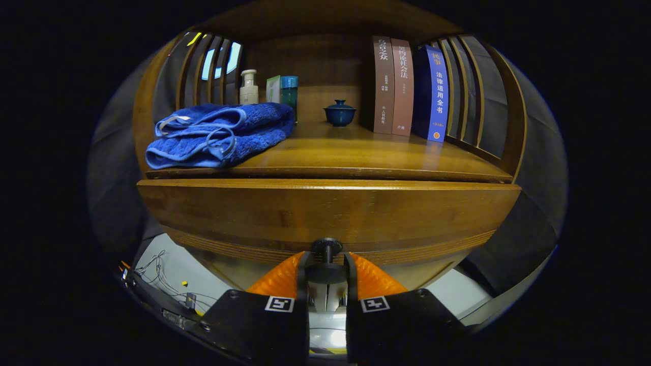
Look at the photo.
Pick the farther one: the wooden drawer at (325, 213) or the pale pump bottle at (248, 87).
the pale pump bottle
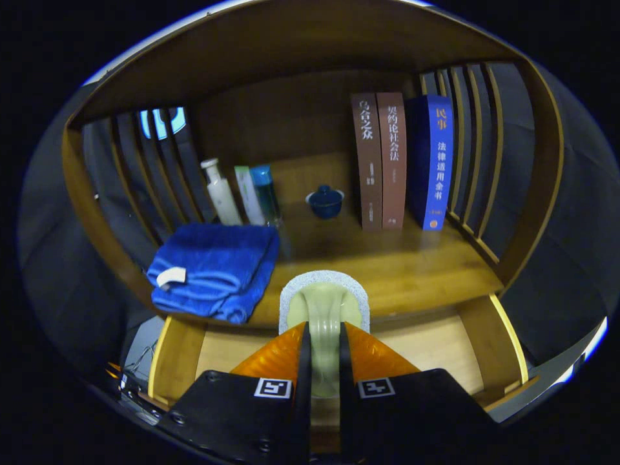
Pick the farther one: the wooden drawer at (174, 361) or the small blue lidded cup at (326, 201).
the small blue lidded cup
